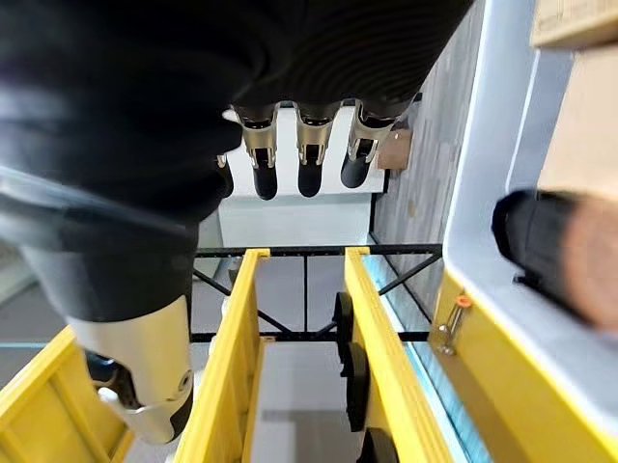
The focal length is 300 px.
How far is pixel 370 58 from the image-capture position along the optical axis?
7.4cm

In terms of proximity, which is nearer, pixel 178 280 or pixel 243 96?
pixel 178 280

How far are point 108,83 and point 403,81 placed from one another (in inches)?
2.84

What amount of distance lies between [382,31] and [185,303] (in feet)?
0.25

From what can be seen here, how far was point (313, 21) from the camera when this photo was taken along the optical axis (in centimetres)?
6.1

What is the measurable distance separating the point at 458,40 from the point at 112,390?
1473 millimetres

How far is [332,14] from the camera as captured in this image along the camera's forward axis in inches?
2.40

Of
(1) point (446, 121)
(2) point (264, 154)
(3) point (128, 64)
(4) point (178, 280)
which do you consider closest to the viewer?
(3) point (128, 64)

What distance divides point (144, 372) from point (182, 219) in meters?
0.04

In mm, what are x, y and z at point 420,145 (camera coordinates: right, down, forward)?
(609, -488, 1483)

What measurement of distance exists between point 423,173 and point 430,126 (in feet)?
0.69

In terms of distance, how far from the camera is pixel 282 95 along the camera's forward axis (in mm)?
85

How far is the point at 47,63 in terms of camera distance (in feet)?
0.14

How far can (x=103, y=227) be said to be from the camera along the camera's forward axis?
0.05 metres

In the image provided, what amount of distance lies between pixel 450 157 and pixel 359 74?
1.36m

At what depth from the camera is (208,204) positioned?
6.4 centimetres

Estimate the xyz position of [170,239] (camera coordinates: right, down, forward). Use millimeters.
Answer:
(-25, -1, 61)

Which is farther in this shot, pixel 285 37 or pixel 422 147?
pixel 422 147

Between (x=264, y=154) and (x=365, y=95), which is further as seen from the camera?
(x=264, y=154)

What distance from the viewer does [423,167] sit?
147.7 cm

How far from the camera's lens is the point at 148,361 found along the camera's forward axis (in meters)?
0.07

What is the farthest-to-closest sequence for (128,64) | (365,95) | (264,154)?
(264,154)
(365,95)
(128,64)

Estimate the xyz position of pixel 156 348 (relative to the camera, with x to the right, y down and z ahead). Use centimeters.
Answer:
(-3.1, 2.3, 7.0)
